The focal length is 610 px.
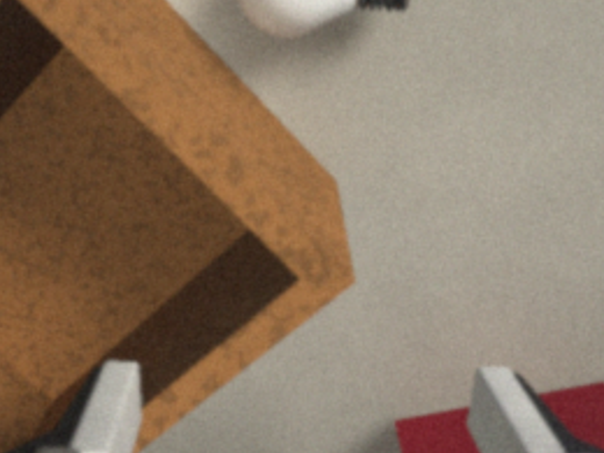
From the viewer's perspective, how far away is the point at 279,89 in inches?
6.33

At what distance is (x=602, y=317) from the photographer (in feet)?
0.608

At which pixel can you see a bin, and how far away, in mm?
[17,233], 172 mm

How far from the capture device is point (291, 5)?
0.131 metres

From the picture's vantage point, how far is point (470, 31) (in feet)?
0.513

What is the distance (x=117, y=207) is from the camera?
0.169 meters

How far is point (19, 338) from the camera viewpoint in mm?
184

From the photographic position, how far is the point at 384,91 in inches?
6.35

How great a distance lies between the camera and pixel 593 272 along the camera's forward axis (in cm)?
18.0
